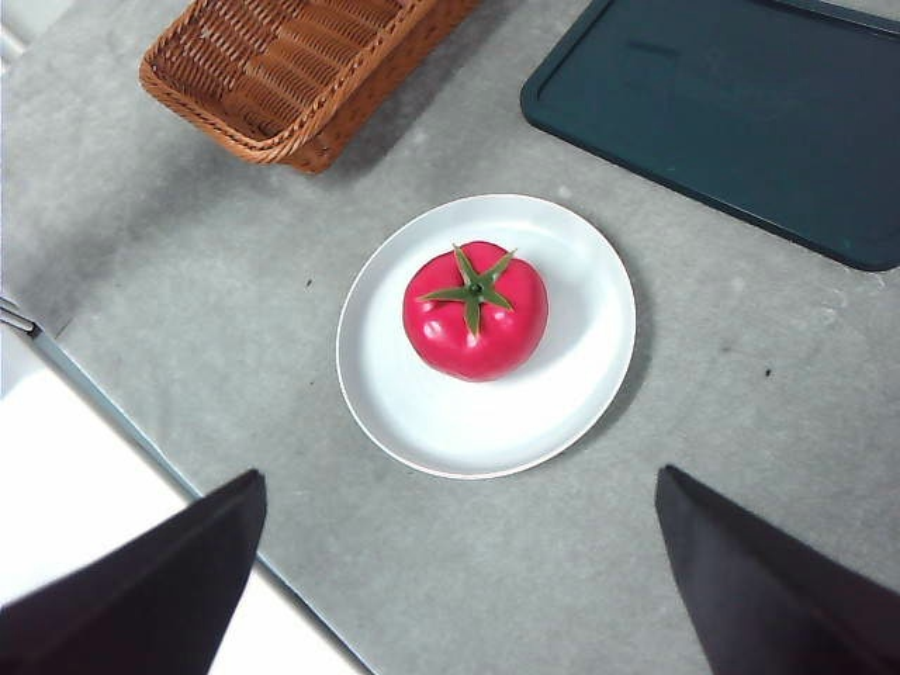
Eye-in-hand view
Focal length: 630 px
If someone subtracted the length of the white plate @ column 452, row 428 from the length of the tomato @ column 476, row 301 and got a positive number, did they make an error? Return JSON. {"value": "yes"}
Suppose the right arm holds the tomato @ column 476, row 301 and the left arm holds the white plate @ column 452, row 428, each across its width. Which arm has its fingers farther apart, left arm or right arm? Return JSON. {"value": "left arm"}
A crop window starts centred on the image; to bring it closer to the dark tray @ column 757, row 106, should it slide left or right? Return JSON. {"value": "right"}
